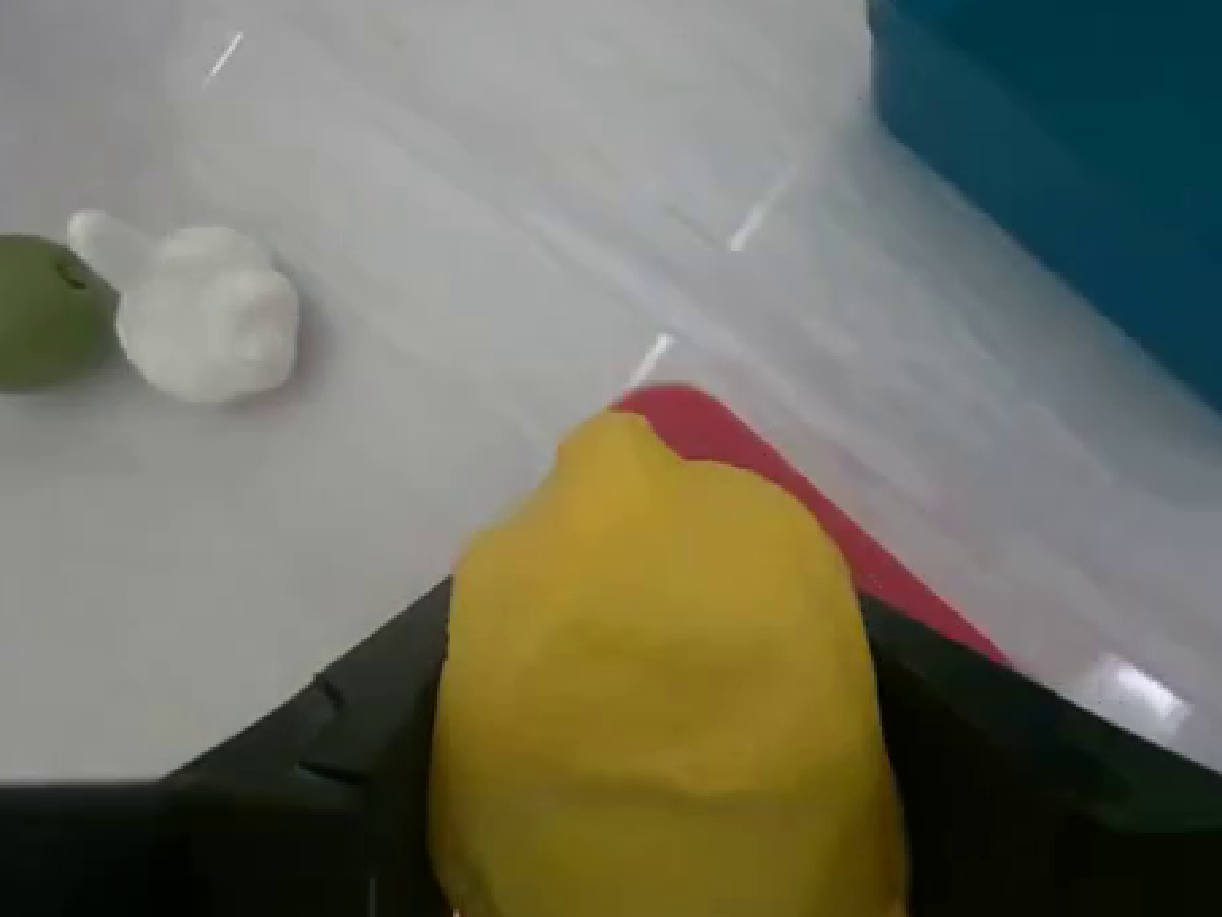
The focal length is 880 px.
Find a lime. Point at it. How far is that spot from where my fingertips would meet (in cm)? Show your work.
Where the fingertips would meet: pixel (666, 608), depth: about 10.9 cm
Lime: pixel (14, 306), depth: about 26.8 cm
Ahead = object depth - fingertip depth = 26.8 - 10.9 = 15.9 cm
Right of the fingertips: about -18.6 cm
Down from the fingertips: about -6.6 cm
Straight-line distance = sqrt(ahead^2 + right^2 + down^2) = sqrt(15.9^2 + (-18.6)^2 + (-6.6)^2) = 25.3 cm
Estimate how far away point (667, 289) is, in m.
0.270
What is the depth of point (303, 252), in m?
0.292
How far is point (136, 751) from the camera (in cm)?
28.7
